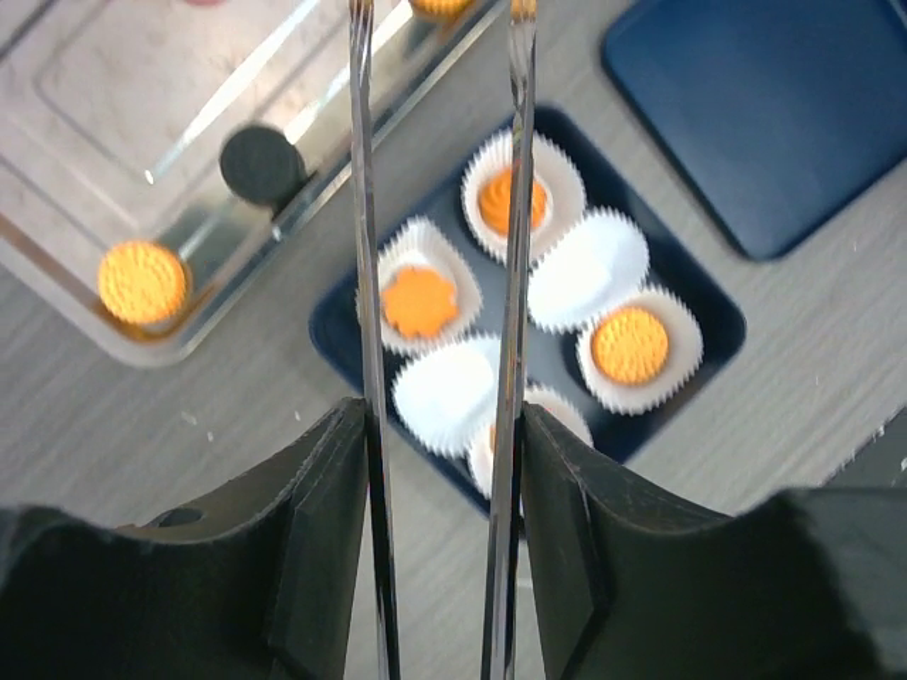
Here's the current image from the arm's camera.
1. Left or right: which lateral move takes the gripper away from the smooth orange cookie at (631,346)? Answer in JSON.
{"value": "left"}
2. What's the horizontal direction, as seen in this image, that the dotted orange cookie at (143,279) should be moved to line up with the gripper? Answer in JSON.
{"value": "right"}
